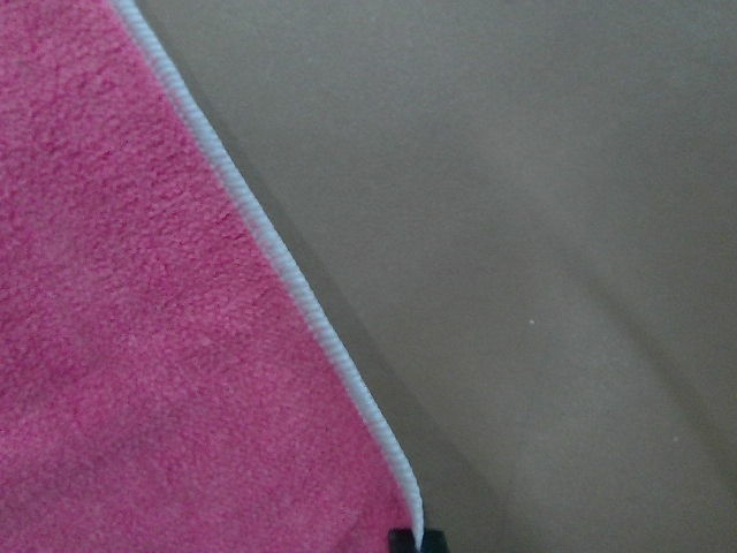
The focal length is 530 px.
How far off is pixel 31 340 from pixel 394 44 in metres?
0.132

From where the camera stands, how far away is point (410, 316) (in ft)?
0.499

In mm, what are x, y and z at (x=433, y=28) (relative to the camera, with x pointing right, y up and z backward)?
(18, 70, -151)

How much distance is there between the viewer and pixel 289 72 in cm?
15.1

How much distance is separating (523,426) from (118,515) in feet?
0.386

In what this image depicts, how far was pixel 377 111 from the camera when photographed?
0.151 metres

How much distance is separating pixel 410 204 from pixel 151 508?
0.370ft

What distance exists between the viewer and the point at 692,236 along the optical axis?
15.1 cm

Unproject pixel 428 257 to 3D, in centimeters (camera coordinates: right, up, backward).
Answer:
(1.7, 0.5, -15.2)

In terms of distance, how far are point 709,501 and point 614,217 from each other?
86 millimetres

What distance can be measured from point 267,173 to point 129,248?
0.044m

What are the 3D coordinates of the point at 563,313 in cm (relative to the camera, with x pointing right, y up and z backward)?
(5.5, -1.1, -15.2)

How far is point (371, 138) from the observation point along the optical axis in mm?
151

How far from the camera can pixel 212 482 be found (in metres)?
0.150

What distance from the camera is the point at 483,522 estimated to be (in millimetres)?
153

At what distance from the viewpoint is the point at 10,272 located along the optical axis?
14.8cm

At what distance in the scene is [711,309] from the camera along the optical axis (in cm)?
15.1
